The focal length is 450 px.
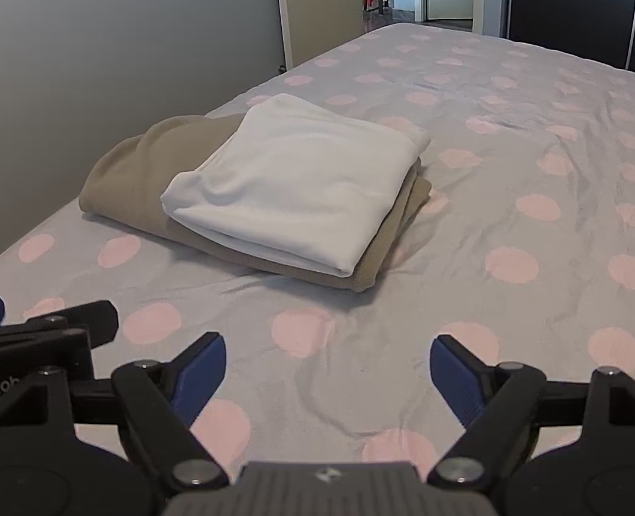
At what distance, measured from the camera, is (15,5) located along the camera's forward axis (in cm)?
103.9

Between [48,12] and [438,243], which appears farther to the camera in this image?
[48,12]

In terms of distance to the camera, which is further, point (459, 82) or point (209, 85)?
point (209, 85)

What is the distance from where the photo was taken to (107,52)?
1.414 m

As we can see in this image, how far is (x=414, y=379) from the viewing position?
437mm

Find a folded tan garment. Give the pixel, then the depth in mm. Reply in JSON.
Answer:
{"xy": [128, 185], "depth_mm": 638}

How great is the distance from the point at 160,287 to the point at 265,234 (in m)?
0.170

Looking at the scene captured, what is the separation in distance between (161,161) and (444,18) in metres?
3.435

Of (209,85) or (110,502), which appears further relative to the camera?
(209,85)

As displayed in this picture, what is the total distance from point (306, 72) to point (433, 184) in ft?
2.073

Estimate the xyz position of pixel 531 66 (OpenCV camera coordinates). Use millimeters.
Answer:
(620, -550, 1105)

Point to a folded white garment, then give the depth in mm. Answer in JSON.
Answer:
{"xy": [295, 185], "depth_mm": 532}

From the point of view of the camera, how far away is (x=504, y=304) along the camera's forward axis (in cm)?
49.7

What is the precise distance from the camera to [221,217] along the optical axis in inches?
20.80

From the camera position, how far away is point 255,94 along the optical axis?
1.046 meters

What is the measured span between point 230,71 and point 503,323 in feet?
5.994

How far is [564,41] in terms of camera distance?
193.0 centimetres

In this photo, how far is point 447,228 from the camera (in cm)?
60.4

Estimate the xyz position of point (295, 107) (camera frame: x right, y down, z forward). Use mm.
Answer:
(-34, -230, 659)
